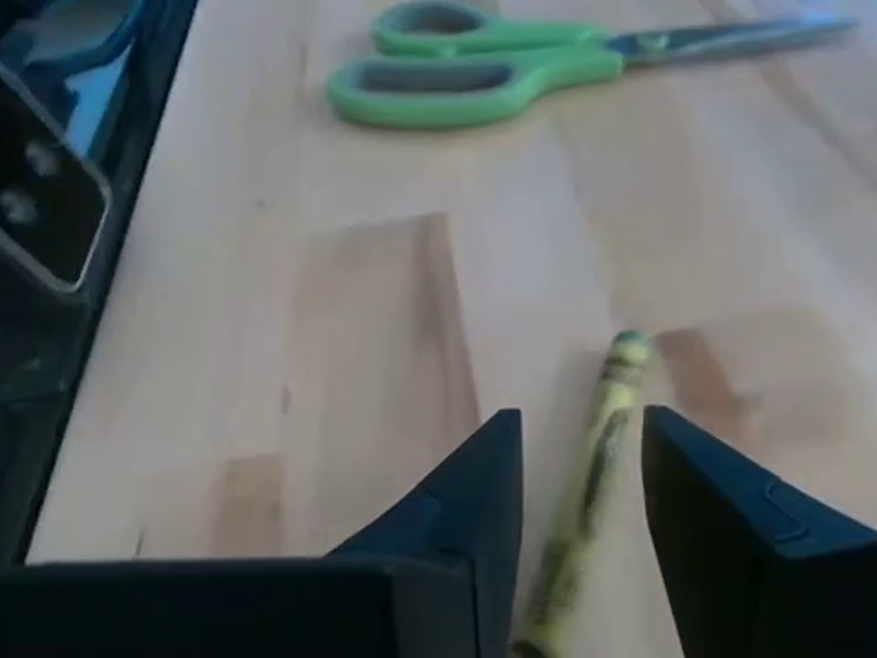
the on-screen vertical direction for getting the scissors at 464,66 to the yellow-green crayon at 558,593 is down
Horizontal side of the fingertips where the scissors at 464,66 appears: left
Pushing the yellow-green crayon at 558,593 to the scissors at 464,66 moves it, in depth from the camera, farther
